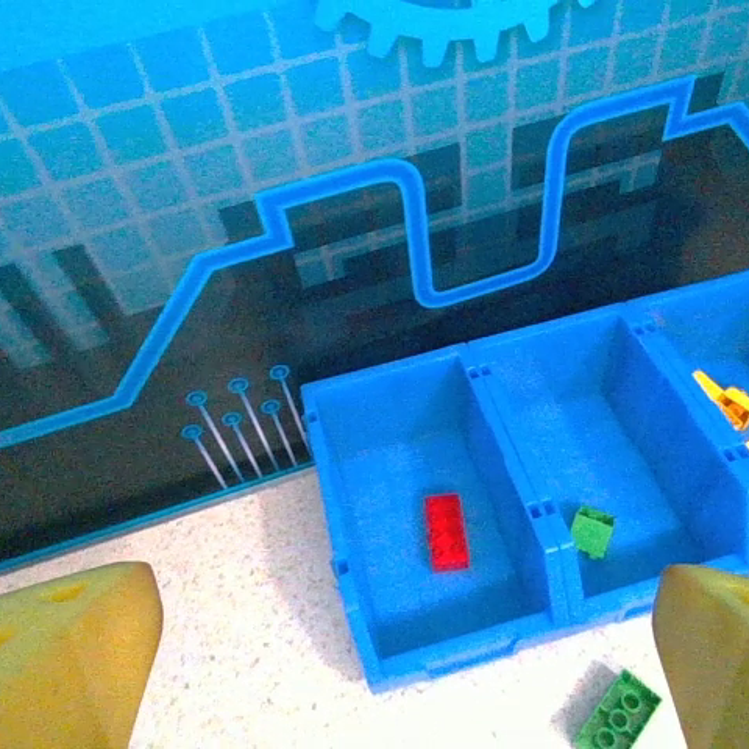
- To spot the loose green lego at (617, 713) near the end of an edge-to-edge sweep of the photo, should the sweep begin at the left or right edge?
- left
- Which side of the gripper, left or right, faces toward the loose green lego at (617, 713) in the camera image?
- right
